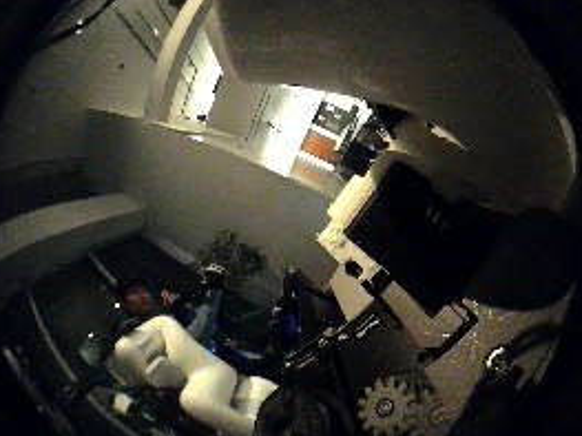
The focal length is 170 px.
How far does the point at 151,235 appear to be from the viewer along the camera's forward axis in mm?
2501

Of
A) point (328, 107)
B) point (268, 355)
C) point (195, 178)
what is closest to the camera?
point (268, 355)

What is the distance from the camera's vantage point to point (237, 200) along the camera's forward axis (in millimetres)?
2084

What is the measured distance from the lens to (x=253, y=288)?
8.115 ft

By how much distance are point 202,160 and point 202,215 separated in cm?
78.3

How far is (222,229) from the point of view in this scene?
2.238 metres

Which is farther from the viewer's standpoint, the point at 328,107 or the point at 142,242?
the point at 328,107

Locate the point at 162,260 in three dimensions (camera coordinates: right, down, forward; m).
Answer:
(-2.144, 0.701, 2.291)

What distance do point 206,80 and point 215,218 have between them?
4.234 m

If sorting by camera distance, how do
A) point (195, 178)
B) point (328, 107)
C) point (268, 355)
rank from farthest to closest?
point (328, 107) → point (195, 178) → point (268, 355)

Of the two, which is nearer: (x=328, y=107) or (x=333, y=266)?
(x=333, y=266)

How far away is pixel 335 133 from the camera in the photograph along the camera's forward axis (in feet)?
16.376

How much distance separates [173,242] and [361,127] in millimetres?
3366

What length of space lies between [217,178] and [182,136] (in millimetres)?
848

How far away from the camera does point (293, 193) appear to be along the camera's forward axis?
1.977 m

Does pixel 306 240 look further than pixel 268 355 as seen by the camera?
Yes

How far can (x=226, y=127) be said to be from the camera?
3.741 m

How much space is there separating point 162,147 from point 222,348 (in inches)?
106.75

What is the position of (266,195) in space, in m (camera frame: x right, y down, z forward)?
(-0.295, -0.271, 2.020)

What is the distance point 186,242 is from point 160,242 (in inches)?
26.48

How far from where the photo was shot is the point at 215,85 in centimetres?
351.2

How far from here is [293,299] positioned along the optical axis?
98.0 cm

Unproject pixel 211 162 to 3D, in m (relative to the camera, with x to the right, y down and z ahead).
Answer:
(-1.027, -0.729, 1.982)
